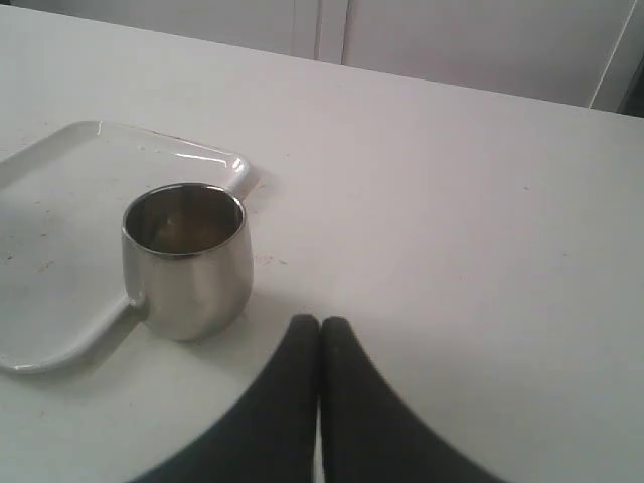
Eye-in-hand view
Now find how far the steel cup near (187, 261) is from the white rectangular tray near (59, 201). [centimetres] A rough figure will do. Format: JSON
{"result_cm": 20}

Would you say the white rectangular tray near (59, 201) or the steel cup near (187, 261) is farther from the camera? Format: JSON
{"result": "white rectangular tray"}

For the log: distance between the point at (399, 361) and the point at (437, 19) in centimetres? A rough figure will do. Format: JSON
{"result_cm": 78}

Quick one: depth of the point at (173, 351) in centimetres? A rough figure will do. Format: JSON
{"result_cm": 30}

